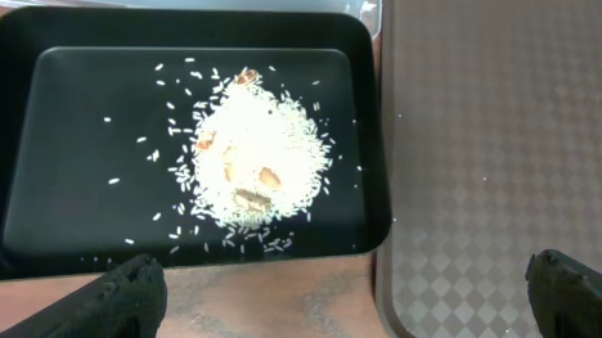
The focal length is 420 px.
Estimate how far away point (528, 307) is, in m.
0.314
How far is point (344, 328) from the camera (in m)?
0.292
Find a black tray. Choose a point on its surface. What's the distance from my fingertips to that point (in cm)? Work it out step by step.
Where the fingertips would meet: pixel (340, 274), depth ≈ 9.5 cm
Black tray: pixel (39, 221), depth ≈ 28.3 cm
Forward = object depth - fingertip depth = 28.3 - 9.5 = 18.8 cm
Right of the fingertips ≈ -20.8 cm
Down from the fingertips ≈ 3.1 cm
Straight-line distance = sqrt(forward^2 + right^2 + down^2) = sqrt(18.8^2 + (-20.8)^2 + 3.1^2) = 28.2 cm
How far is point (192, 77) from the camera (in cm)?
33.7
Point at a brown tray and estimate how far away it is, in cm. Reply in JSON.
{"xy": [544, 156], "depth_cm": 36.2}
